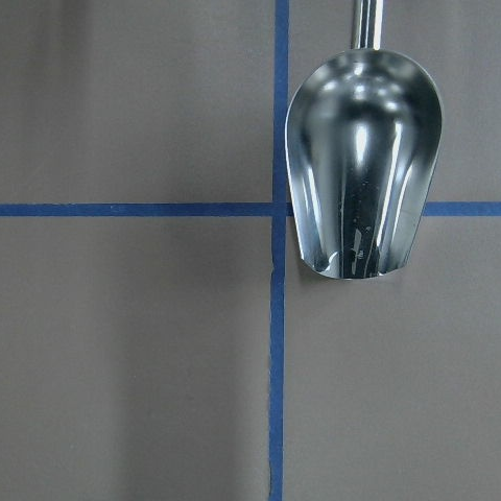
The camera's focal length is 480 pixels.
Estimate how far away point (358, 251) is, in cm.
32.4
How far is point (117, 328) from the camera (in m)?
0.364
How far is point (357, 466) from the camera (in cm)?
33.6
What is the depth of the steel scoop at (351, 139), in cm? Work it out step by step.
Real size ≈ 9.5 cm
Endpoints: (285, 139), (439, 139)
Size in pixels = 439 - 285 = 154 px
Depth = focal length × real size / size in pixels = 480 × 9.5 / 154 = 29.6 cm
